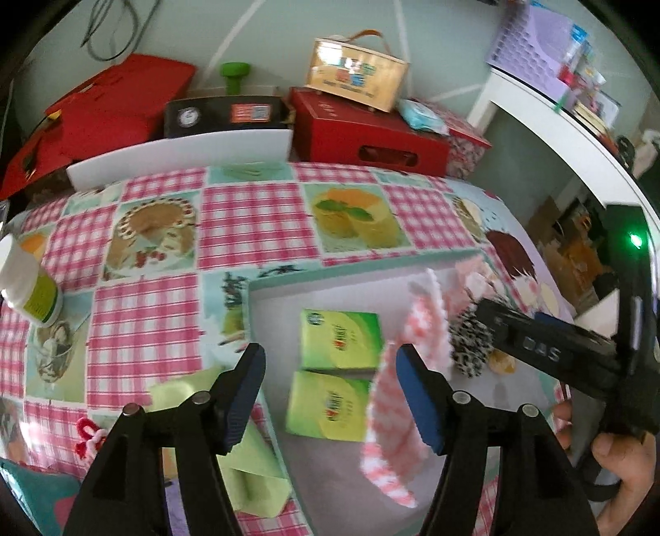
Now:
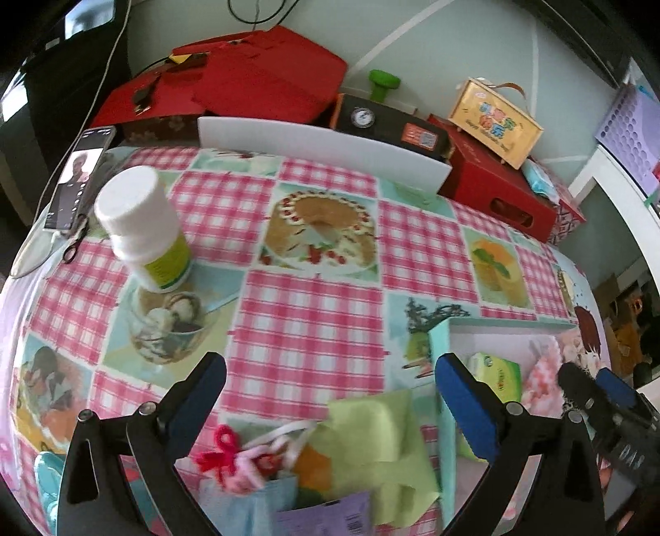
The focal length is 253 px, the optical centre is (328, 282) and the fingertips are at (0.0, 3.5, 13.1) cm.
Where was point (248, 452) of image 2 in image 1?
[93, 439]
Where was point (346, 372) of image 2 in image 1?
[166, 358]
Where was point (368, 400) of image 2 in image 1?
[178, 382]
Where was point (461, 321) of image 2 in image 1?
[274, 281]
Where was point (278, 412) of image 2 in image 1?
[121, 403]
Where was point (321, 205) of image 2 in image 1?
[150, 212]
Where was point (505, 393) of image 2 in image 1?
[349, 352]
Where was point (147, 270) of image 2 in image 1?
[27, 310]
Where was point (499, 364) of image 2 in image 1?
[336, 319]
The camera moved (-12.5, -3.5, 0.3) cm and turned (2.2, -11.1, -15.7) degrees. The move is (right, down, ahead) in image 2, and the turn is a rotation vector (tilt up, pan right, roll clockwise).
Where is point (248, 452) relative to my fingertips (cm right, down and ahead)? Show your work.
Match in image 1: (93, 439)
Lens distortion: too large to triangulate
Depth by eye ≈ 12.2 cm
Right of the camera ≈ -4.8 cm
Down from the camera ≈ 10.3 cm
Offset = (right, down, depth) - fingertips = (-4.8, 10.3, 12.2) - (0.0, 3.5, 13.1) = (-4.8, 6.8, -0.9) cm
If I closed now, would that point be between the fingertips? no
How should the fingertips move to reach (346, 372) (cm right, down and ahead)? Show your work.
Match in image 1: (166, 358)
Lens distortion: too large to triangulate
Depth by eye ≈ 18.7 cm
Right of the camera ≈ 1.4 cm
Down from the camera ≈ 7.0 cm
Offset = (right, down, depth) - fingertips = (1.4, 7.0, 18.7) - (0.0, 3.5, 13.1) = (1.4, 3.5, 5.6) cm
If I closed now, would that point be between the fingertips? no
